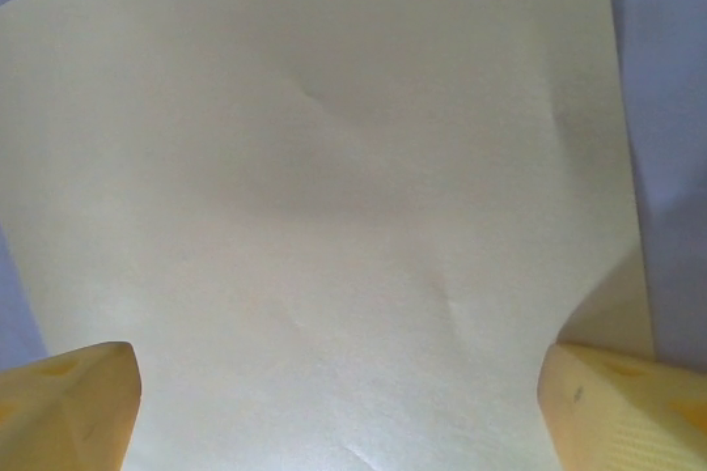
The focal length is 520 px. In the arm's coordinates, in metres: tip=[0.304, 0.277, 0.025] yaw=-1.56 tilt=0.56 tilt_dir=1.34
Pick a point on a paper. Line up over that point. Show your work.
Paper: pixel (297, 143)
Spot straight below the gripper: (388, 321)
Gap right in the image ~ -0.022 m
Gap up in the image ~ 0.036 m
Image right, in the arm's axes = (cos(yaw), sin(yaw)) = (cos(-1.56), sin(-1.56)) = (0.011, -1.000)
Image up, in the arm's axes = (-sin(yaw), cos(yaw)) = (1.000, 0.011)
Move = gap right * image right + gap up * image up = -0.022 * (0.011, -1.000) + 0.036 * (1.000, 0.011) = (0.036, 0.022) m
Target = tip + move = (0.304, 0.277) + (0.036, 0.022) = (0.340, 0.299) m
Length of the move = sqrt(0.036**2 + 0.022**2) = 0.042 m
Lined up to begin with (within 0.02 m)? 0.042 >= 0.02, so no
